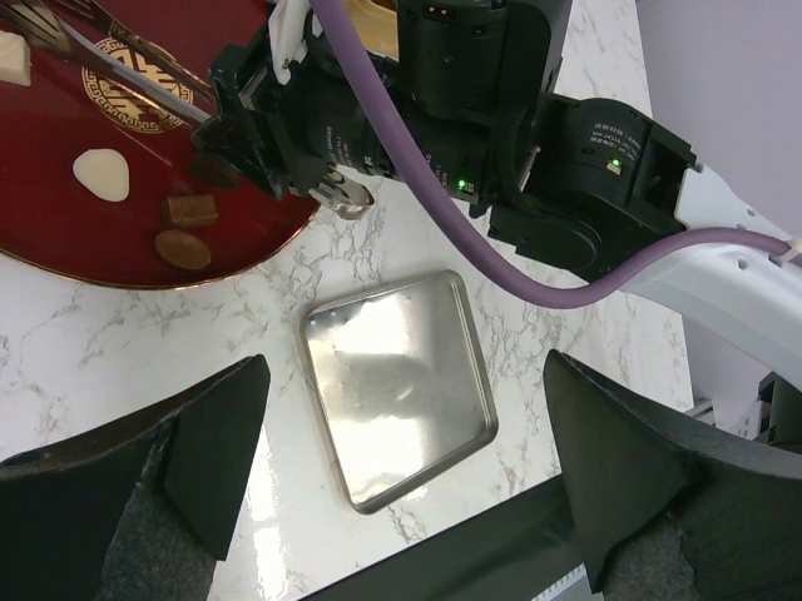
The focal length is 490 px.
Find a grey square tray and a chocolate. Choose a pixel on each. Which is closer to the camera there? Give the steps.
Grey square tray: pixel (396, 363), depth ≈ 46.1 cm
Chocolate: pixel (182, 249), depth ≈ 34.0 cm
Comparison: 34.0 < 46.1
Closer to the camera: chocolate
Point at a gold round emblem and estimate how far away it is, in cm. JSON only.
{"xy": [127, 109], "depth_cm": 34.2}
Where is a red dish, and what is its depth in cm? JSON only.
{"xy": [59, 228], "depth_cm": 31.3}
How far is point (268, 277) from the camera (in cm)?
39.7
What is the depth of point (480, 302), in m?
0.534
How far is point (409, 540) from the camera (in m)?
0.451
